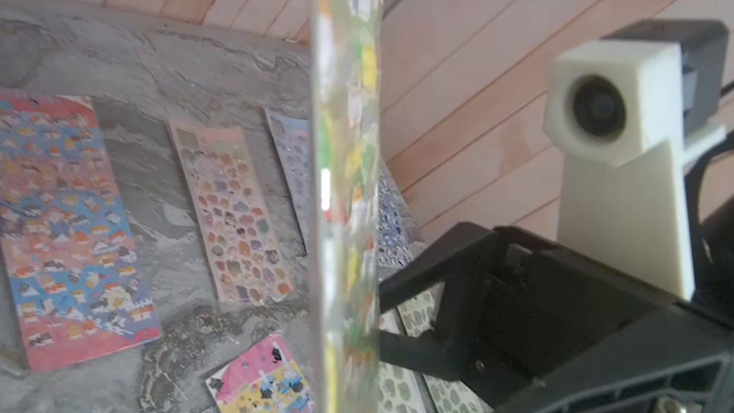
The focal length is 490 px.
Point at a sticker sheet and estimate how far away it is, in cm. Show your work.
Pixel: (81, 291)
Edges: (31, 94), (97, 356)
Size in the image = √((97 − 31)² + (356 − 94)²) = 270 px
Real size ≈ 21.4 cm
Distance = focal length × real size ÷ size in the image = 490 × 21.4 ÷ 270 = 38.8 cm
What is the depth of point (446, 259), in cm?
19.3
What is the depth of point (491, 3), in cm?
70.2
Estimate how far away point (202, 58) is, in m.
0.581
